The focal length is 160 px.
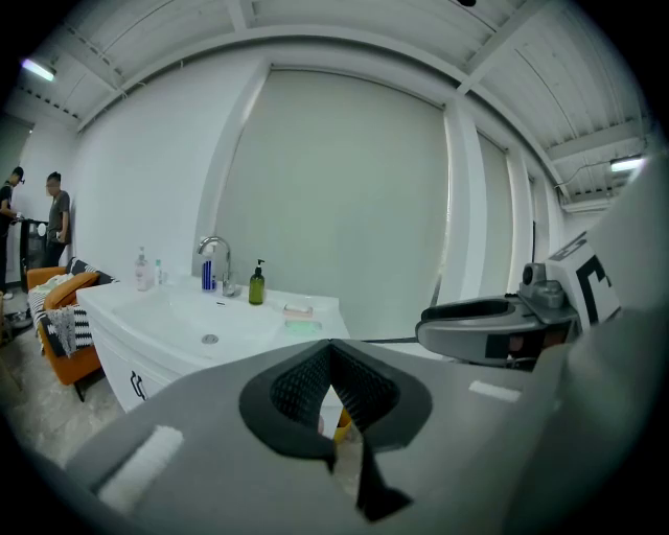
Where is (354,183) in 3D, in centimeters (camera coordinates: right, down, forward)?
(14.3, -49.6, 89.3)

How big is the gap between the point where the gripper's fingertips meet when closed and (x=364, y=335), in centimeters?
99.9

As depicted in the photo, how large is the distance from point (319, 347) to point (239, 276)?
933 millimetres

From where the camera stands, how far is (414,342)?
1.08 metres

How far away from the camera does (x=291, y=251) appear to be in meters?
0.88

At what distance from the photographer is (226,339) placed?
0.53 metres

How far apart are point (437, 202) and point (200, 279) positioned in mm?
1561

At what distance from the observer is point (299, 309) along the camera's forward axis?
24.52 inches

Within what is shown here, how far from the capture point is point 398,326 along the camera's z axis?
1020mm

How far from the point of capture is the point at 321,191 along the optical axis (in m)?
0.87

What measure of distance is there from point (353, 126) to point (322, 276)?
3.345 feet

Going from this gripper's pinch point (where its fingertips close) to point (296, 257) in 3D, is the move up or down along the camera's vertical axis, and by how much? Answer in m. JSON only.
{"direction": "up", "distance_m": 0.094}

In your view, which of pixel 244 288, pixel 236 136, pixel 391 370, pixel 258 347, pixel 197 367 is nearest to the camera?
pixel 391 370

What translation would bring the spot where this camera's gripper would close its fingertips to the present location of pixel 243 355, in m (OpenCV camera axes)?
(-0.319, 0.269, 0.361)

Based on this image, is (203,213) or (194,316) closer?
(194,316)

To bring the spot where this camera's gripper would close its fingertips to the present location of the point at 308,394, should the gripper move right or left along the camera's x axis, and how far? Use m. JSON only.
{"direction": "left", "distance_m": 0.020}

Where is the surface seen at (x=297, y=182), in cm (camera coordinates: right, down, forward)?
(-19.8, -48.3, 85.3)

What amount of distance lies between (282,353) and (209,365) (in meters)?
0.29

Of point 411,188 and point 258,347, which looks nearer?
point 258,347

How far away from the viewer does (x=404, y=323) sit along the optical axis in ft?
3.36

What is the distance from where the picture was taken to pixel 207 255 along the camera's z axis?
1.915 feet

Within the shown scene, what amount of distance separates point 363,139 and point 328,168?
13.30 inches

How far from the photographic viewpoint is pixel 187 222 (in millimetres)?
645

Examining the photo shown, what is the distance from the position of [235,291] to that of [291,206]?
1.780 feet

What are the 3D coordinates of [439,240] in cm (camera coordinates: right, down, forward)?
(78.2, -17.3, 100.6)

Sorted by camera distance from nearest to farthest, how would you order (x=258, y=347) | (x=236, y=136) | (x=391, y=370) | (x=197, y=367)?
1. (x=391, y=370)
2. (x=197, y=367)
3. (x=258, y=347)
4. (x=236, y=136)

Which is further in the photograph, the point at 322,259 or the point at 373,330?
the point at 373,330
